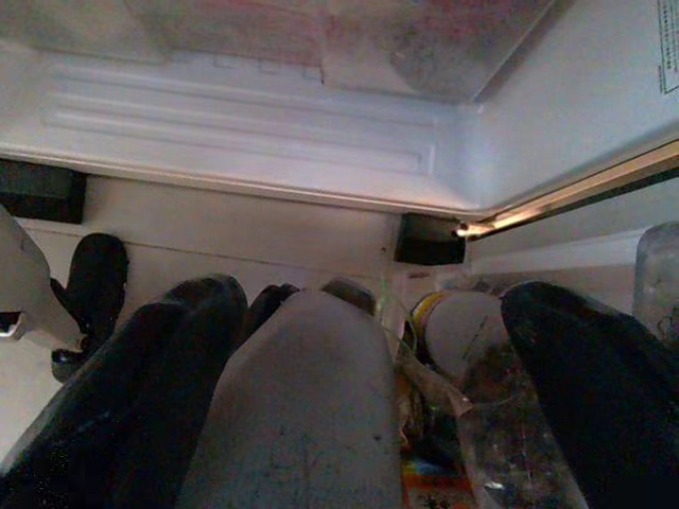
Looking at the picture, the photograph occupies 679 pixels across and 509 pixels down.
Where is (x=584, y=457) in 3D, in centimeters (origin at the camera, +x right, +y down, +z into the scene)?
(4.3, 3.6, 7.5)

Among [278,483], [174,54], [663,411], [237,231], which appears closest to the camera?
[663,411]

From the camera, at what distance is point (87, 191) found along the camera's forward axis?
22.75 inches

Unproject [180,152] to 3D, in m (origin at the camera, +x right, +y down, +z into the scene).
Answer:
(-0.181, -0.111, 0.490)

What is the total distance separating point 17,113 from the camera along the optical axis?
0.488 meters

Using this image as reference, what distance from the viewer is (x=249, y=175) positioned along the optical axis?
1.615ft

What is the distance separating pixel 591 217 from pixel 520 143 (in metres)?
0.124

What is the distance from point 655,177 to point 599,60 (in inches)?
3.56

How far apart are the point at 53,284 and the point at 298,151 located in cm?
29.3

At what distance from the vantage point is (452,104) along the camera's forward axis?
0.498 metres

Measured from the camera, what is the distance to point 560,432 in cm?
8.2

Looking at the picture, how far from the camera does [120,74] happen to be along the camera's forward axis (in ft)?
1.609

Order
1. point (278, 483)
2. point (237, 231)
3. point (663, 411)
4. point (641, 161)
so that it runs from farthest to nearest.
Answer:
point (237, 231) → point (641, 161) → point (278, 483) → point (663, 411)

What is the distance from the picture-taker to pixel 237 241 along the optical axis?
590 millimetres

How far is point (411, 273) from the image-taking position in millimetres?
583

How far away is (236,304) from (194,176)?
0.434 metres

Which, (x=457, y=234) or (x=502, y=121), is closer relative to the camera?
(x=502, y=121)

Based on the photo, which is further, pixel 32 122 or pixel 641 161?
pixel 32 122

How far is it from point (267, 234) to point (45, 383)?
35.5 centimetres

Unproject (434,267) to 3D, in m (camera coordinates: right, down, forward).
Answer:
(0.126, 0.024, 0.577)

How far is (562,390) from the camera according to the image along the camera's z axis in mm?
81

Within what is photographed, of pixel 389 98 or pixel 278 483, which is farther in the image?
pixel 389 98

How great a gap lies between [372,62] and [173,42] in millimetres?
212
